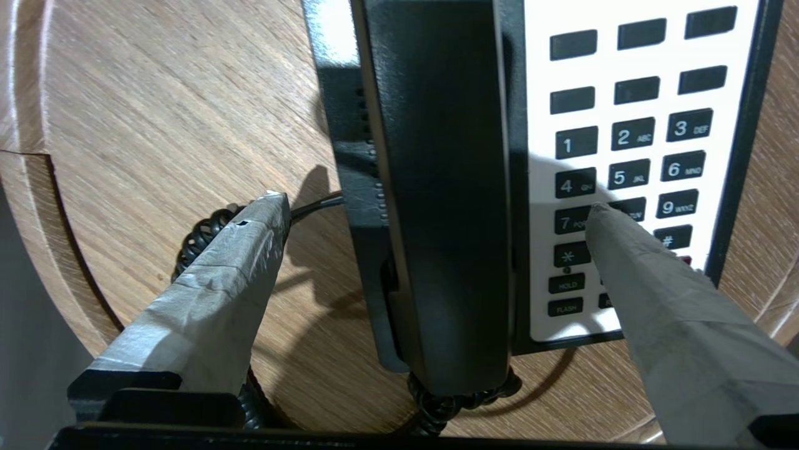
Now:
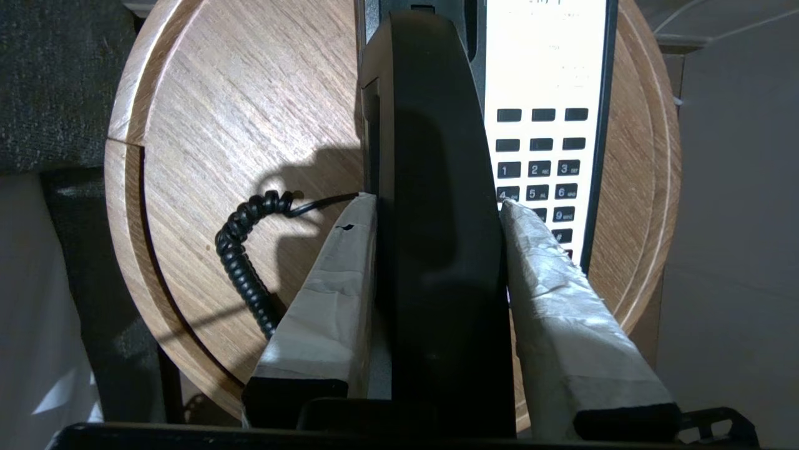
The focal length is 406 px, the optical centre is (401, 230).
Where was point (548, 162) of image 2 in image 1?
[649, 121]
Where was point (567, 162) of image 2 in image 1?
[686, 117]
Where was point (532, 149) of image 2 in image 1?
[618, 101]
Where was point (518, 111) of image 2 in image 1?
[591, 35]
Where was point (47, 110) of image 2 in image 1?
hidden
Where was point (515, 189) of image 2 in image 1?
[589, 172]
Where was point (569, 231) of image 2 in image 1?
[686, 230]
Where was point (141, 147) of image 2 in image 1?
[46, 156]
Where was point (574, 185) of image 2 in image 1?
[699, 154]
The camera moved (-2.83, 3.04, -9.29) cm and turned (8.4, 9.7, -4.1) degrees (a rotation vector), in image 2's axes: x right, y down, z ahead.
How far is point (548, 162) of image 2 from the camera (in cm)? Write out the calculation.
Match in image 1: (649, 121)
Lens distortion: small
Without the rotation = (649, 121) rotated by (-8.4, -9.7, 4.1) degrees = (562, 203)
Disparity in y = 203 - 162 = 41 px
Pixels from centre = 203 - 230 = -27 px
Depth = (focal length × move down - pixels from centre × move ahead) / disparity = (406 × 3.04 - (-27) × (-9.29)) / 41 = (1234.24 - 250.83) / 41 = 983.41 / 41 = 24.0 cm
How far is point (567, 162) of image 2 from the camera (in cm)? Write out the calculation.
Match in image 1: (686, 117)
Lens distortion: small
Without the rotation = (686, 117) rotated by (-8.4, -9.7, 4.1) degrees = (592, 202)
Disparity in y = 202 - 162 = 40 px
Pixels from centre = 202 - 230 = -28 px
Depth = (focal length × move down - pixels from centre × move ahead) / disparity = (406 × 3.04 - (-28) × (-9.29)) / 40 = (1234.24 - 260.12) / 40 = 974.12 / 40 = 24.4 cm
